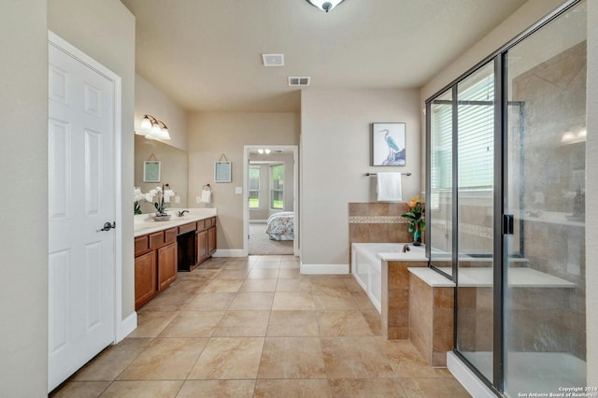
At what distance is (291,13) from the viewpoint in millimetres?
2193

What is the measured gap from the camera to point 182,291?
10.3 ft

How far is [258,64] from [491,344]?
3270 millimetres

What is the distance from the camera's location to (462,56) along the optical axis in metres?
2.89

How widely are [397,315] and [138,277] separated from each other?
2.43m

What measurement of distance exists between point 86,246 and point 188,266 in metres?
2.34

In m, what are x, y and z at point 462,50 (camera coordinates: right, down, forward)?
(1.77, -1.61, 2.81)

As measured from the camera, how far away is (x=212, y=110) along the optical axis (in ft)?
15.5

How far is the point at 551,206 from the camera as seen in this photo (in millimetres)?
1244

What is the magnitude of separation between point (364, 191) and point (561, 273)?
266cm

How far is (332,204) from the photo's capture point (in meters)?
3.83

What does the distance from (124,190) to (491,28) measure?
3.57m

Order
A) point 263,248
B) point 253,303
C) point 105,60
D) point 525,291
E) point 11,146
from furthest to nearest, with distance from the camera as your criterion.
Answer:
point 263,248 → point 253,303 → point 105,60 → point 525,291 → point 11,146

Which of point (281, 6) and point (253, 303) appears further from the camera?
point (253, 303)

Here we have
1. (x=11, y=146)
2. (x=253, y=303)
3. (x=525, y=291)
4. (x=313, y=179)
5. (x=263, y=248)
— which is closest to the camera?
(x=11, y=146)

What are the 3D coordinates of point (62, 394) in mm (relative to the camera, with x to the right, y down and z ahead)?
(-1399, 1156, 1527)

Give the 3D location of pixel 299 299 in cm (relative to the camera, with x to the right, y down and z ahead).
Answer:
(1, 113, 291)

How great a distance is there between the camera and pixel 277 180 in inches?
395

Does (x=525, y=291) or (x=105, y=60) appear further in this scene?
(x=105, y=60)

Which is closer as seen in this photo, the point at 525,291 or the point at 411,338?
the point at 525,291

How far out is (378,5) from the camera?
210cm

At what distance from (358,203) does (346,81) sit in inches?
67.3

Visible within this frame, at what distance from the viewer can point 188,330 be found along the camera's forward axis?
7.36 feet
